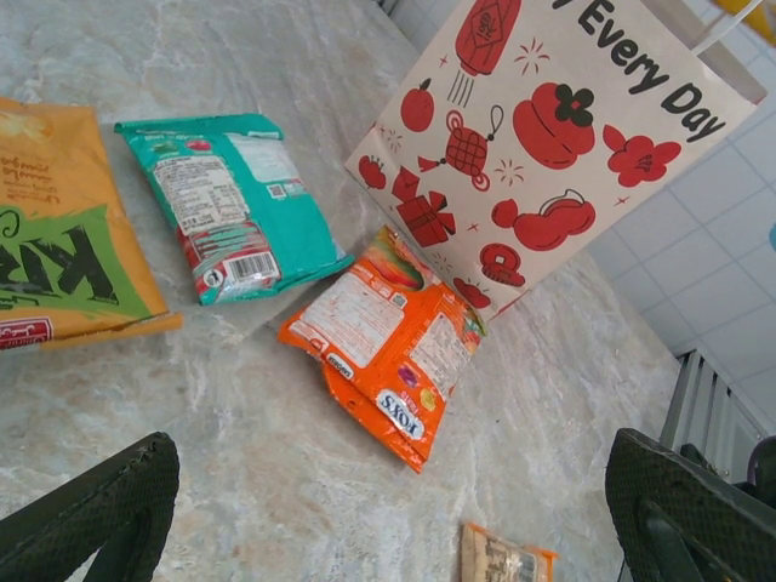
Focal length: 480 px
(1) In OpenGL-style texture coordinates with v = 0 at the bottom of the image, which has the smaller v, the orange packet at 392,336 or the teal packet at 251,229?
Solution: The orange packet.
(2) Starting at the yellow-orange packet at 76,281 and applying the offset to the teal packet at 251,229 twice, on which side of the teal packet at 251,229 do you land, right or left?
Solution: Right.
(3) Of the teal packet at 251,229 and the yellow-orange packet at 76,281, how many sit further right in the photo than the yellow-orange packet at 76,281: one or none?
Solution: One.
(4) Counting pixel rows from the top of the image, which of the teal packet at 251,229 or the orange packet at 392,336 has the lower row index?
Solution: The teal packet.
